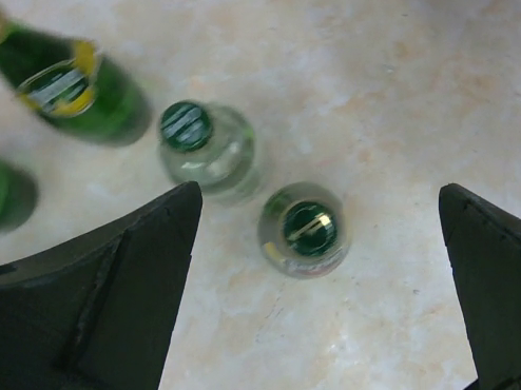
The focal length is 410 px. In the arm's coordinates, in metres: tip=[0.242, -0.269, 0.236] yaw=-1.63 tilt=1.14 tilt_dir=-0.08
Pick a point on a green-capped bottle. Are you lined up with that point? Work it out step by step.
Green-capped bottle: pixel (303, 232)
Where the gripper would land if lowered straight down: (318, 205)
Offset right in the image ~ -0.006 m
Offset up in the image ~ -0.012 m
Image right, in the arm's axes = (cos(yaw), sin(yaw)) = (cos(-1.63), sin(-1.63)) = (-0.059, -0.998)
Image up, in the arm's axes = (-sin(yaw), cos(yaw)) = (0.998, -0.059)
Move = offset right * image right + offset up * image up = -0.006 * (-0.059, -0.998) + (-0.012) * (0.998, -0.059) = (-0.012, 0.007) m
Target = tip + move = (0.242, -0.269) + (-0.012, 0.007) = (0.230, -0.262) m
Length of the move = sqrt((-0.012)**2 + 0.007**2) = 0.014 m
Lined up (within 0.02 m)? 0.014 < 0.02, so yes
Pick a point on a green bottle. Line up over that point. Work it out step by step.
Green bottle: pixel (73, 89)
Where the gripper would land if lowered straight down: (318, 205)
Offset right in the image ~ -0.153 m
Offset up in the image ~ 0.079 m
Image right, in the arm's axes = (cos(yaw), sin(yaw)) = (cos(-1.63), sin(-1.63)) = (-0.059, -0.998)
Image up, in the arm's axes = (-sin(yaw), cos(yaw)) = (0.998, -0.059)
Move = offset right * image right + offset up * image up = -0.153 * (-0.059, -0.998) + 0.079 * (0.998, -0.059) = (0.088, 0.148) m
Target = tip + move = (0.242, -0.269) + (0.088, 0.148) = (0.330, -0.121) m
Length of the move = sqrt(0.088**2 + 0.148**2) = 0.172 m
Lined up to begin with (within 0.02 m)? 0.172 >= 0.02, so no
